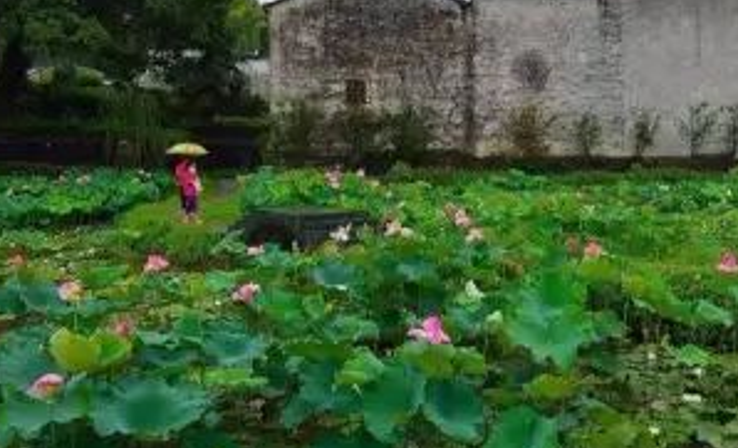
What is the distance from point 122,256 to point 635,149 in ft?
40.6

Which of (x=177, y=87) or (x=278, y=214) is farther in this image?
(x=177, y=87)

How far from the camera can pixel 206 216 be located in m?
10.9

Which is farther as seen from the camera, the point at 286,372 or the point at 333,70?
the point at 333,70

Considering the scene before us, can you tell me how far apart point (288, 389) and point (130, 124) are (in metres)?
14.8

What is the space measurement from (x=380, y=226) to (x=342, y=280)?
179 inches

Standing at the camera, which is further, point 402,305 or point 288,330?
point 402,305

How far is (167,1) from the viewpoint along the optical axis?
1650cm

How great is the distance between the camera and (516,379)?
3.74 meters

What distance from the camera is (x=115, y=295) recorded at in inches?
199

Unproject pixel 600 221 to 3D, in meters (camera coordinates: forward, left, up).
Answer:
(7.93, -1.93, 0.02)

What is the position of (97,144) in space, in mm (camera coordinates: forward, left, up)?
(18587, 5048, 1483)

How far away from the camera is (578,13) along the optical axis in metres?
18.7

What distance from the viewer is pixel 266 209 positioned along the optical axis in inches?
376

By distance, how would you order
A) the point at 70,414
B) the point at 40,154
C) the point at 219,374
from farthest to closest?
the point at 40,154
the point at 219,374
the point at 70,414

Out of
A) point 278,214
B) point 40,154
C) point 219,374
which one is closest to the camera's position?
point 219,374

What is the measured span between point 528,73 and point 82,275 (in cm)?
1529

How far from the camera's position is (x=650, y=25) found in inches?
734

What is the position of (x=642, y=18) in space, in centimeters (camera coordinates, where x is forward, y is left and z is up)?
(1864, -537, 403)

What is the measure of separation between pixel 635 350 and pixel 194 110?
55.5 ft

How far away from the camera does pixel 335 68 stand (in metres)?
18.9

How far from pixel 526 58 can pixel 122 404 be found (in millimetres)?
16966

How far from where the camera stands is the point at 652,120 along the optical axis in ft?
61.3
